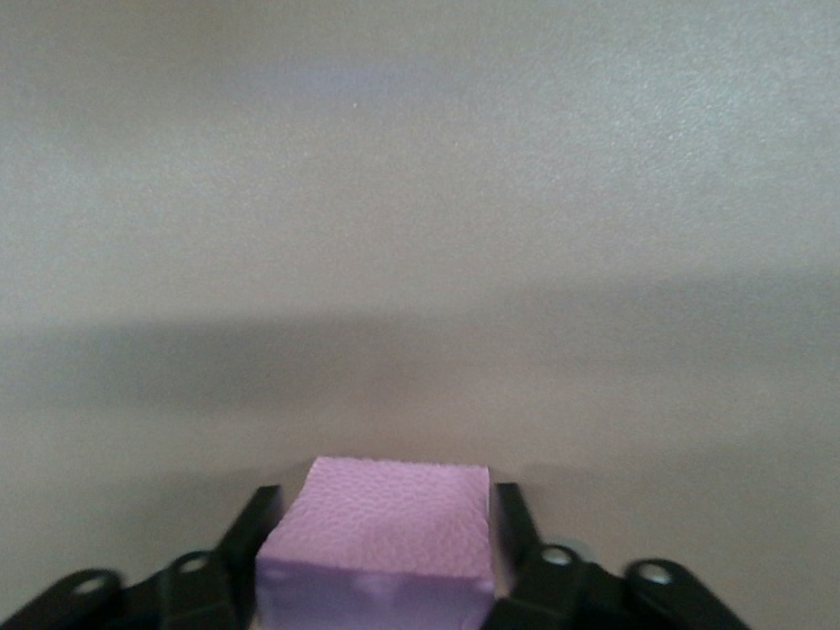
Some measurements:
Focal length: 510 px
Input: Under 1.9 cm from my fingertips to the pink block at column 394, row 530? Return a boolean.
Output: false
